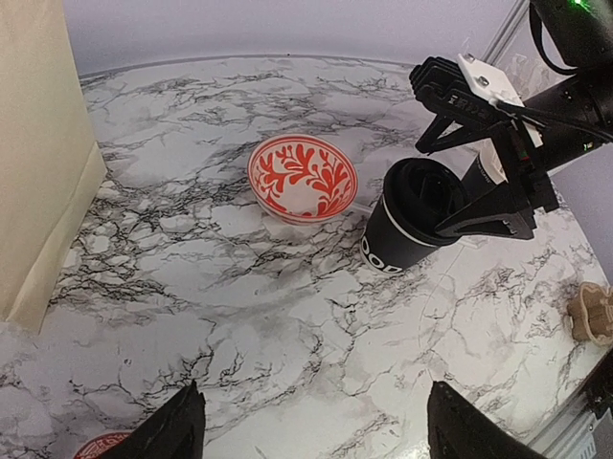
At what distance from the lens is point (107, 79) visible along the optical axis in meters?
0.421

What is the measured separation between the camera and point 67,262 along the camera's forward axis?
276mm

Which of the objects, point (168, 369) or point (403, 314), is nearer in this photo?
point (168, 369)

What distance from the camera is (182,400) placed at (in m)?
0.080

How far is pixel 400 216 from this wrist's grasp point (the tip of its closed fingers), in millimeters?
195

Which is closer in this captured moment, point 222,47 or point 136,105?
point 136,105

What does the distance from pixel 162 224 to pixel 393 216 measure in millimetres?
238

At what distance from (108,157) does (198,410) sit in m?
0.378

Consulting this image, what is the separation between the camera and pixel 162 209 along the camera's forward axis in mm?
333

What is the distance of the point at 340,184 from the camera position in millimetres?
356

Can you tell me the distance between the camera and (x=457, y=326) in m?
0.343

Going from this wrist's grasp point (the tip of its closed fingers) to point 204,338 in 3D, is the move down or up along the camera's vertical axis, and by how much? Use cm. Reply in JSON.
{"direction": "down", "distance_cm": 4.3}

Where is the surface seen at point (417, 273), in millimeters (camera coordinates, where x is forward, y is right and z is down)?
(366, 123, 45)

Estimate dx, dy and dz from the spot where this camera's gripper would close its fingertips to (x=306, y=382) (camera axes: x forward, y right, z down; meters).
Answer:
(0.186, -0.007, 0.083)

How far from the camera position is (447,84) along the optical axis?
156 mm

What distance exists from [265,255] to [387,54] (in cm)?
56.7

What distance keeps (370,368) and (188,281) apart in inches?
7.85

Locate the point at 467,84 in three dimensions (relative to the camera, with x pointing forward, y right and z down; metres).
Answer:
(0.153, 0.087, -0.084)

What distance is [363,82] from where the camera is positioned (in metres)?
0.550

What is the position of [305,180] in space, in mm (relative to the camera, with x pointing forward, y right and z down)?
(375, -9, -65)

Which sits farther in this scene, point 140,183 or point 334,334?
point 140,183

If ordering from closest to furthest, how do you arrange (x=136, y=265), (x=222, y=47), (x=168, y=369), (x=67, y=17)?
(x=168, y=369), (x=136, y=265), (x=67, y=17), (x=222, y=47)

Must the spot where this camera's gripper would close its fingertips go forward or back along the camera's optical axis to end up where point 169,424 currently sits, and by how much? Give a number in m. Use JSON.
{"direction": "back", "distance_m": 0.025}

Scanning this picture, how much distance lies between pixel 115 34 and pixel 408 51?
1.995 ft

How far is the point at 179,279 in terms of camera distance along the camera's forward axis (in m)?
0.301

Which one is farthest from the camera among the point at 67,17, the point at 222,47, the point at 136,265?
the point at 222,47

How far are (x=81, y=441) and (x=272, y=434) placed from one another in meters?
0.180
